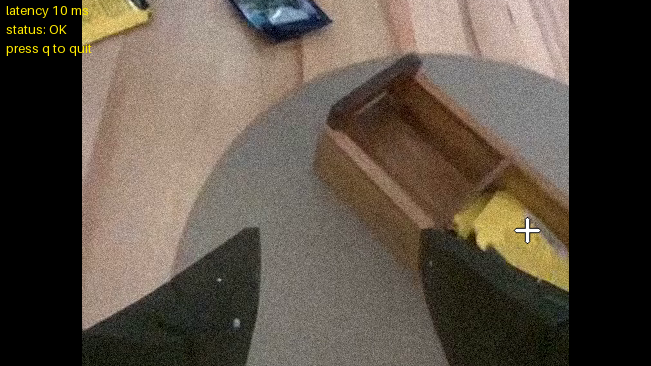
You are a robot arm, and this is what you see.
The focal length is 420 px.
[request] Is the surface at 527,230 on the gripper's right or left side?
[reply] Right
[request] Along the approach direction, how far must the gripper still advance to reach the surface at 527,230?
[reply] Roughly 97 millimeters
